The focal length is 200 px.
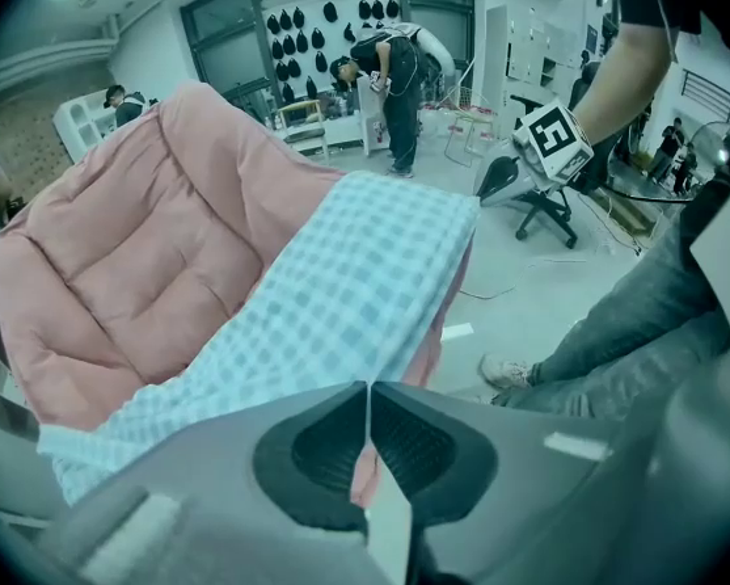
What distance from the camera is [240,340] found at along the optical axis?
0.190m

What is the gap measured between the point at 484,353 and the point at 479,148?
92.37 inches

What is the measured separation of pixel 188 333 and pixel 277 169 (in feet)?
1.180

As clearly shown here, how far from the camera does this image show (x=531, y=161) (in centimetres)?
20.1

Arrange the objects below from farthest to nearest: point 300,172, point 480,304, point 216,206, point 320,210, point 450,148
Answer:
point 450,148
point 480,304
point 216,206
point 300,172
point 320,210

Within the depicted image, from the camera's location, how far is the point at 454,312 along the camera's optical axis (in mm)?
795

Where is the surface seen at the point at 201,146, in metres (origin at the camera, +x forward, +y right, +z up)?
(0.266, -0.328, 0.287)

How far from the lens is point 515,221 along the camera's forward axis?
1072mm

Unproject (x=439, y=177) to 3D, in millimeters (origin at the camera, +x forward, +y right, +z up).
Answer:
(1492, 647, 988)

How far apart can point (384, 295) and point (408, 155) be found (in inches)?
66.88

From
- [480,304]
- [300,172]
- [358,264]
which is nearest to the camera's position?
[358,264]

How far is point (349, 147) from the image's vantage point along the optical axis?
2.192 m

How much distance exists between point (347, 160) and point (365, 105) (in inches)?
26.20

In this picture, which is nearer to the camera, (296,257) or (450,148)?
(296,257)

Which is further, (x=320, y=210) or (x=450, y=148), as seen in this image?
(x=450, y=148)

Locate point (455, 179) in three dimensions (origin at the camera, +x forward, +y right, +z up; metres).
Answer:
(1.462, 0.780, 0.972)

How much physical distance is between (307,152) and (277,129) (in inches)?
21.54

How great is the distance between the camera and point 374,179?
0.229 m

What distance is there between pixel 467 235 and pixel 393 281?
98 millimetres

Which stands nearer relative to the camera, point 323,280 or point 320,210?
point 323,280

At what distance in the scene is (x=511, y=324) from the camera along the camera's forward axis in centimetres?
72.3

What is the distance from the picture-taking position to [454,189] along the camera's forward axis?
136.8 cm

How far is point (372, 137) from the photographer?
75.69 inches
